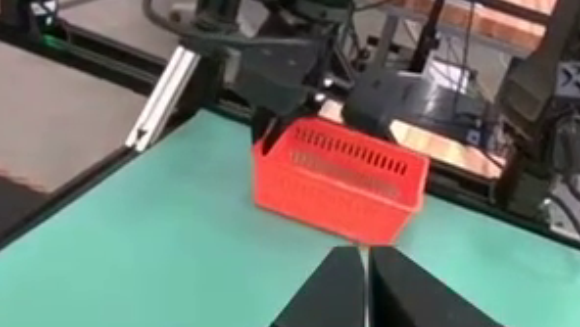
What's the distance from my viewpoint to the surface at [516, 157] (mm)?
637

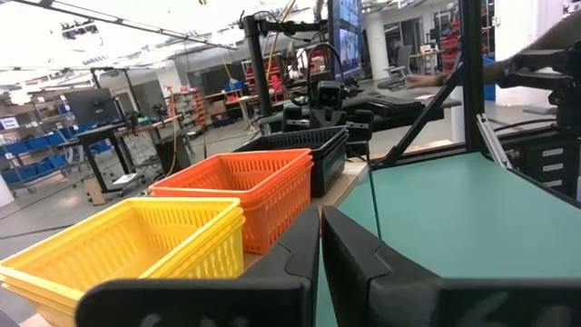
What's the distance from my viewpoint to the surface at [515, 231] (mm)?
393

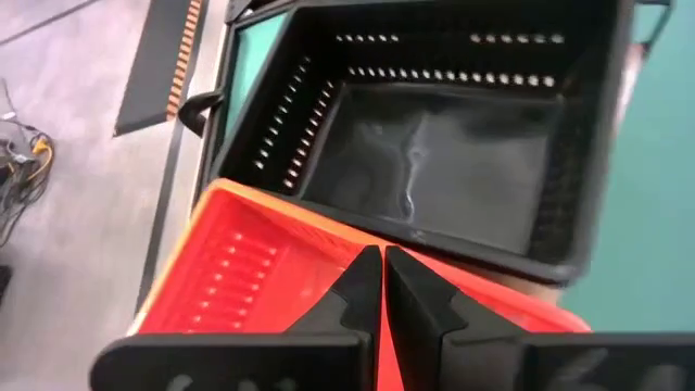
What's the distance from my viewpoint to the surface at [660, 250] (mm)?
266

